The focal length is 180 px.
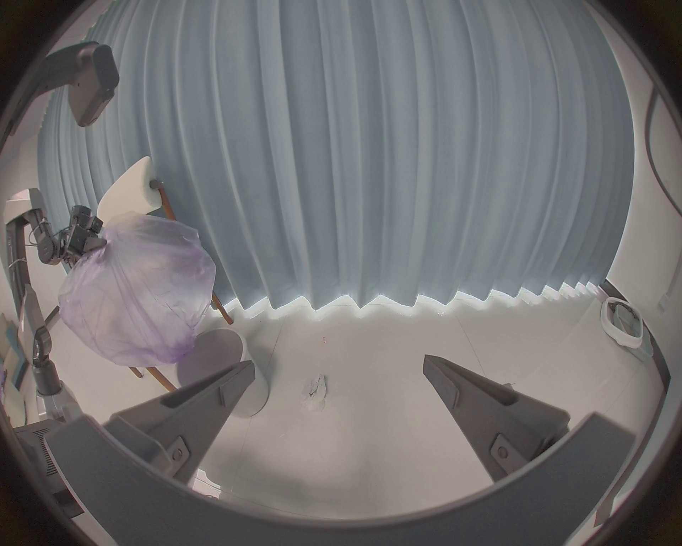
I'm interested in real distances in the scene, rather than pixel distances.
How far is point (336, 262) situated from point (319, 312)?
293mm

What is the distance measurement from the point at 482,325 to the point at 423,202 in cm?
68.1

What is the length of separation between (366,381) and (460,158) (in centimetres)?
87.6

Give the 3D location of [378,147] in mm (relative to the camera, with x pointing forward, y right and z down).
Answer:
(560, 131, -439)

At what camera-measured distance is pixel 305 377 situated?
25.09 inches

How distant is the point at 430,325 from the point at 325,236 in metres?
0.642

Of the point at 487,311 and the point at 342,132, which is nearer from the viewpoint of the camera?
the point at 342,132

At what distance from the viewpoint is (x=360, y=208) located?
62.9 cm

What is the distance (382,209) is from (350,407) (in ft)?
2.427

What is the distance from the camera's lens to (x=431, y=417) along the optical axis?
0.463 m

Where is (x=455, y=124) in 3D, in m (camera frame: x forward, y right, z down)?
(0.449, 0.388, -0.502)

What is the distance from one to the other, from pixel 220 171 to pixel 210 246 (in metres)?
0.370

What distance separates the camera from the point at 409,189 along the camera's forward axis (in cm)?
61.4

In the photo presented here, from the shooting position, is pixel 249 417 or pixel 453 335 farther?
pixel 453 335

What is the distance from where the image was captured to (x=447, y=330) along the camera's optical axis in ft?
2.565

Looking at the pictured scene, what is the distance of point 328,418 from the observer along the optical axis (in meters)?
0.498

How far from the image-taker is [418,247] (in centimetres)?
71.5

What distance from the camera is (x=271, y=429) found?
18.09 inches

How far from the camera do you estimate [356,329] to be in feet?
2.763

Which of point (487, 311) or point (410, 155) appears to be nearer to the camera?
point (410, 155)

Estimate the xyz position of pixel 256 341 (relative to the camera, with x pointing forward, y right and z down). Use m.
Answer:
(0.808, -0.404, 0.322)
